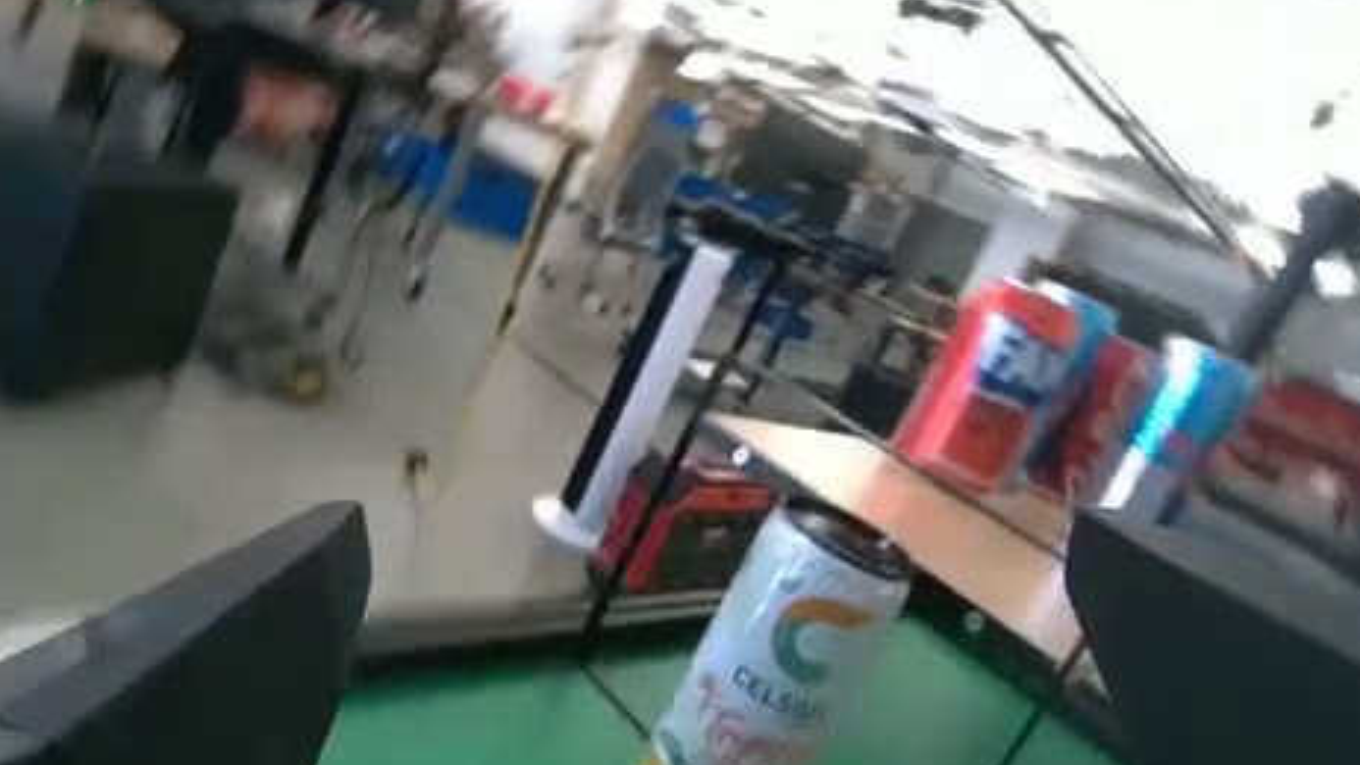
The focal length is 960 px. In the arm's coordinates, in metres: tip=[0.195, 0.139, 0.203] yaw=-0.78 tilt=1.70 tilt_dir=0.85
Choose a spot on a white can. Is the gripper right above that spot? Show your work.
White can: pixel (819, 586)
Where the gripper would land: below the picture
Offset right in the picture ≈ 0.086 m
Offset up in the picture ≈ 0.200 m
Picture right, in the arm's axes = (cos(yaw), sin(yaw)) = (cos(-0.78), sin(-0.78)) = (0.711, -0.703)
Picture up, in the arm's axes = (-sin(yaw), cos(yaw)) = (0.703, 0.711)
Move = offset right * picture right + offset up * picture up = 0.086 * (0.711, -0.703) + 0.200 * (0.703, 0.711) = (0.202, 0.082) m
Target = tip + move = (0.195, 0.139) + (0.202, 0.082) = (0.397, 0.221) m
Length of the move = sqrt(0.202^2 + 0.082^2) = 0.218 m
Lined up (within 0.02 m)? 0.218 >= 0.02, so no
